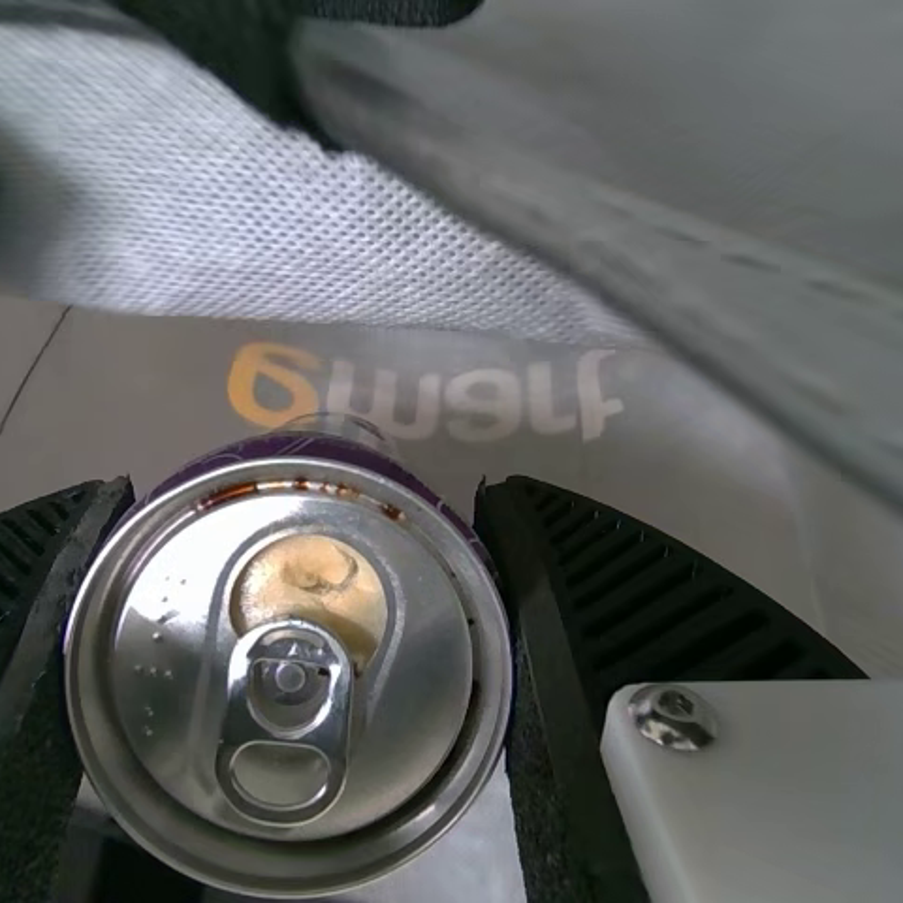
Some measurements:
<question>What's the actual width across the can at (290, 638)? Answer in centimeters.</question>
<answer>It's about 5.4 cm across.</answer>
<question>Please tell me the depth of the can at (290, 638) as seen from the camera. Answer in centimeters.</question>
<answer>I'd say 8.8 cm.</answer>
